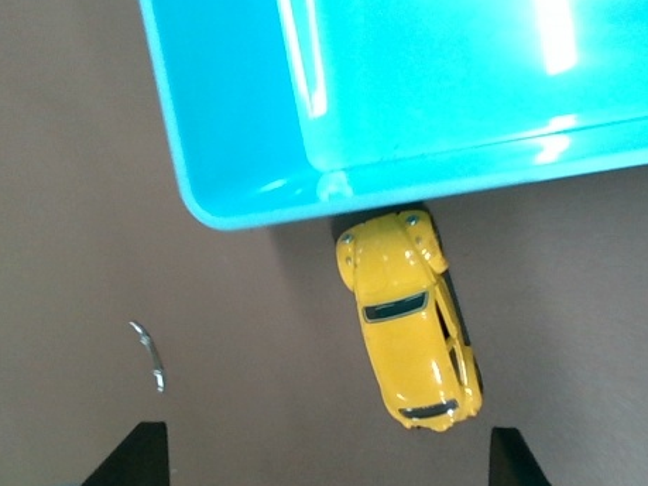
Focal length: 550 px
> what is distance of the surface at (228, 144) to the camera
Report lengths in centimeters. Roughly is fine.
Estimated at 19 cm.
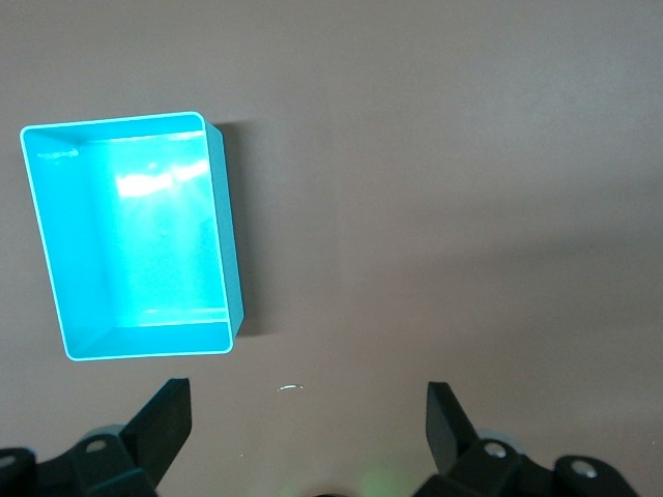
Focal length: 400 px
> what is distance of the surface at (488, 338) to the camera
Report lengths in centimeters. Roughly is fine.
Estimated at 64 cm.
